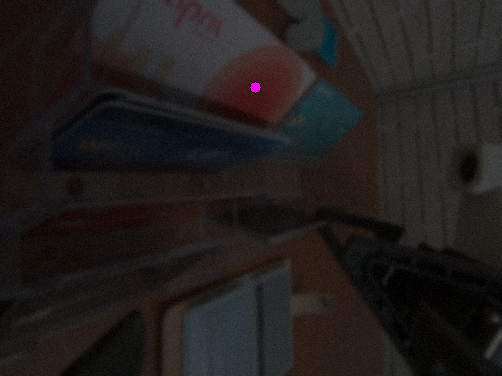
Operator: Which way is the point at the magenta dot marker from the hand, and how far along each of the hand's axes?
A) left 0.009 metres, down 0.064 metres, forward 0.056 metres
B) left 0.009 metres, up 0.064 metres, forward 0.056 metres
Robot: B)
